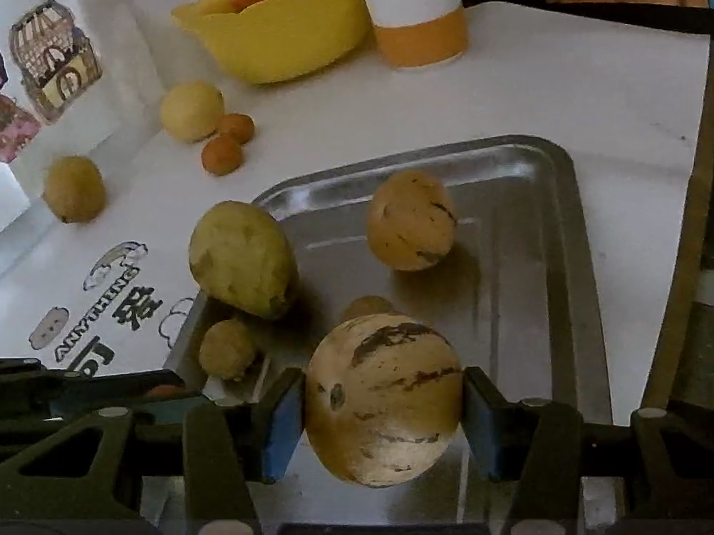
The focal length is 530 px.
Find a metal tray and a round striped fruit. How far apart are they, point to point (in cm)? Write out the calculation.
Metal tray: at (513, 296), depth: about 23.0 cm
Round striped fruit: at (383, 377), depth: about 12.0 cm
Difference across the image: about 5.8 cm
Depth difference = 23.0 - 12.0 = 11.0 cm
Distance = sqrt(difference across the image^2 + depth difference^2) = sqrt(5.8^2 + 11.0^2) = 12.4 cm
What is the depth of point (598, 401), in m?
0.165
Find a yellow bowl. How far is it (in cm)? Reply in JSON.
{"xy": [296, 33], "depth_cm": 42.8}
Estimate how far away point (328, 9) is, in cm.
42.5
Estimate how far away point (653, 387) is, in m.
0.188
